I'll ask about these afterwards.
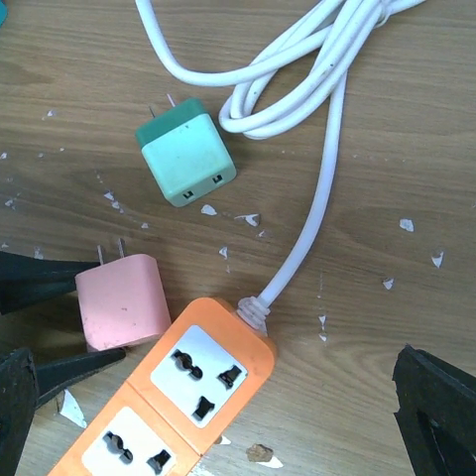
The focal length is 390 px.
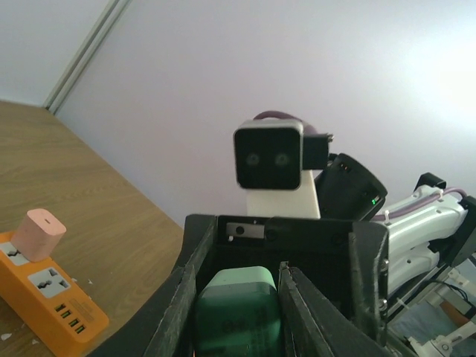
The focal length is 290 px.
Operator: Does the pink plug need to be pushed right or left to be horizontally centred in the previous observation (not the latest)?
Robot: Right
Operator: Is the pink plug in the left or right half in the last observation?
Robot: Left
